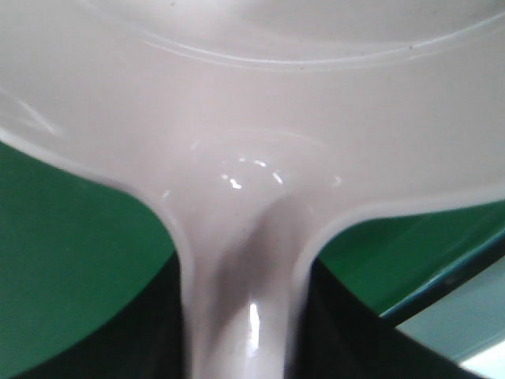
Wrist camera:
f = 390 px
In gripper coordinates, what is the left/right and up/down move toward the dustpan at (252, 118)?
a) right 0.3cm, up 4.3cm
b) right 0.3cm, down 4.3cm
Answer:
a
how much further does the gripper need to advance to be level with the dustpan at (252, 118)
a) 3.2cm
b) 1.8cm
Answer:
b
